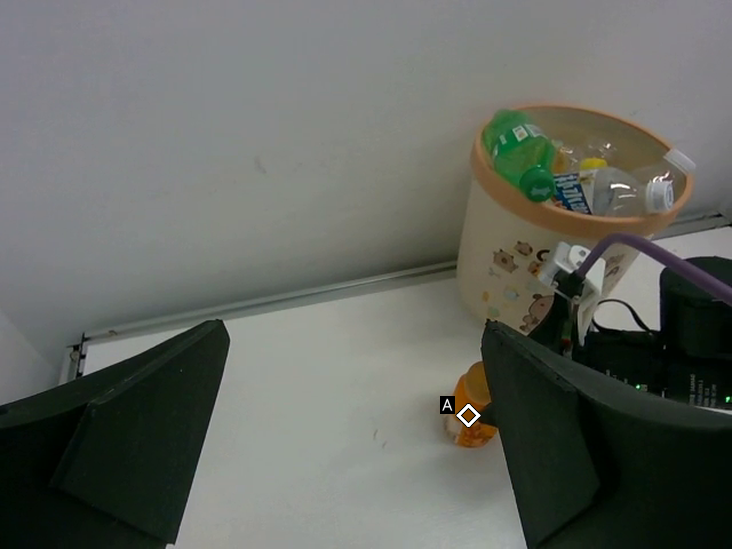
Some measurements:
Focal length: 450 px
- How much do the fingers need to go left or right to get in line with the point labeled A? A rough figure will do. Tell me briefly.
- Roughly 11 cm right for the point labeled A.
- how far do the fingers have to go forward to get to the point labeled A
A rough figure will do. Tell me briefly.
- About 11 cm along the axis.
